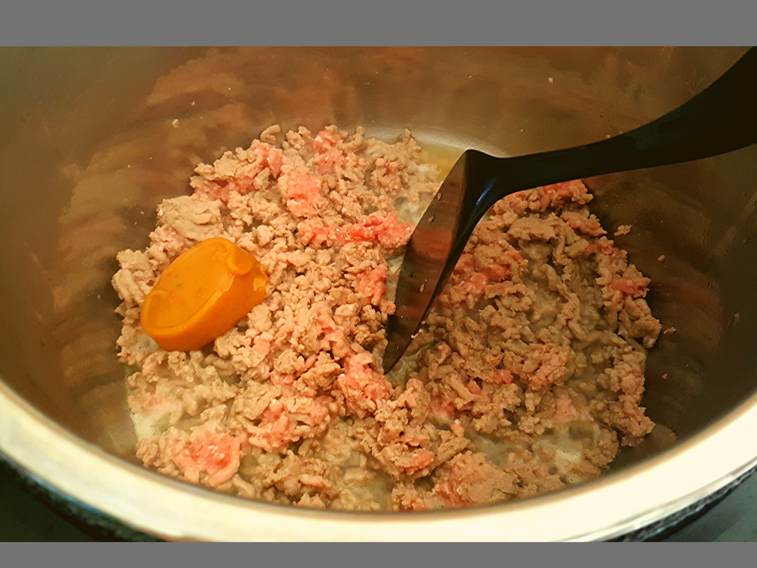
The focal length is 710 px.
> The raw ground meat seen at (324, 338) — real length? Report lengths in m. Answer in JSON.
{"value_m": 0.159}
